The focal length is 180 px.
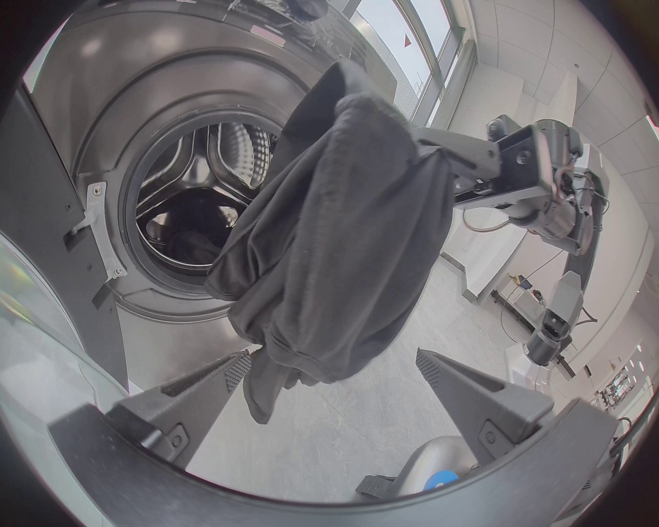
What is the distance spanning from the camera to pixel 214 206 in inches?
18.58

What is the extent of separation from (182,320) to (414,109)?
239.0cm

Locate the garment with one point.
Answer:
[329,239]

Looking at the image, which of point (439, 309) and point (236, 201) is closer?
point (236, 201)

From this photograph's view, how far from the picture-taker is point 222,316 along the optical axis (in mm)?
351

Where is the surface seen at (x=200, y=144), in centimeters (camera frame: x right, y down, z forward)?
(-31.0, -29.0, 32.7)

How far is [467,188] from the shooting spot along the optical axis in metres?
0.123

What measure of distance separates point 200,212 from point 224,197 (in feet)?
0.280

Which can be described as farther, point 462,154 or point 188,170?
point 188,170

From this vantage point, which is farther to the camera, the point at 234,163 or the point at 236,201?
the point at 236,201

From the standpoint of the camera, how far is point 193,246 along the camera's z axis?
0.394 meters

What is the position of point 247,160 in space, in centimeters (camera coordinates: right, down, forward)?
(-24.6, -31.6, 47.1)

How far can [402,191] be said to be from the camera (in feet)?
0.307

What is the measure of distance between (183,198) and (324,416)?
2.429ft

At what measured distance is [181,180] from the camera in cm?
34.7

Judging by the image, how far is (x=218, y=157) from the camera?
38.4cm

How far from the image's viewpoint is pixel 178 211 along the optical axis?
0.396 metres

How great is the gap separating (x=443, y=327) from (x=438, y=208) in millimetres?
1211

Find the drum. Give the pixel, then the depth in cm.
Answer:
[188,225], 43.8 cm
